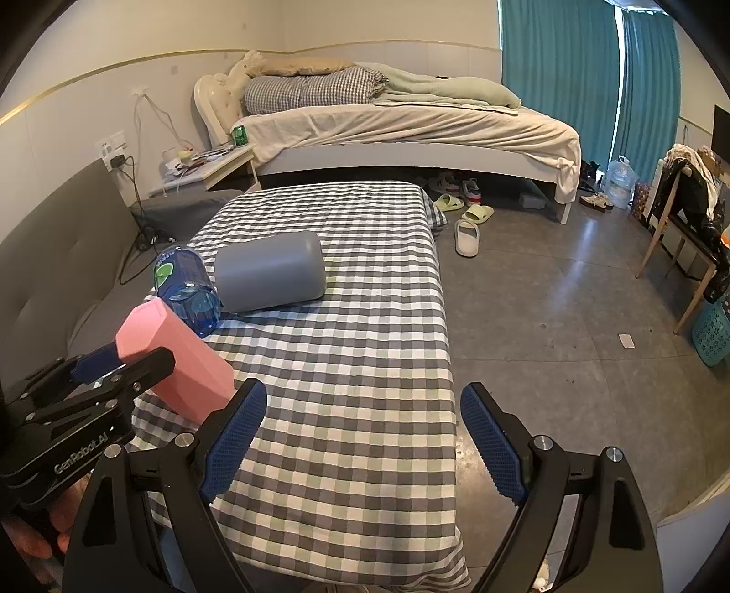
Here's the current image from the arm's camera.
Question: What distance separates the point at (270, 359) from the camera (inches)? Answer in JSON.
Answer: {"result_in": 9.3}

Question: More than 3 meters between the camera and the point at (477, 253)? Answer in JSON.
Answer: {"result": false}

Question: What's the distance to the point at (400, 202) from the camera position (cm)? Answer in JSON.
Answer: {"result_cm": 44.1}

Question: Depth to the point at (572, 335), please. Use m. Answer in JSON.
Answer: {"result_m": 0.810}

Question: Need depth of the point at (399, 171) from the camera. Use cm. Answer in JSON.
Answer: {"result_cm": 162.4}

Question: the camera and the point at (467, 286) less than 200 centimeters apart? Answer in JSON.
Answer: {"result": true}

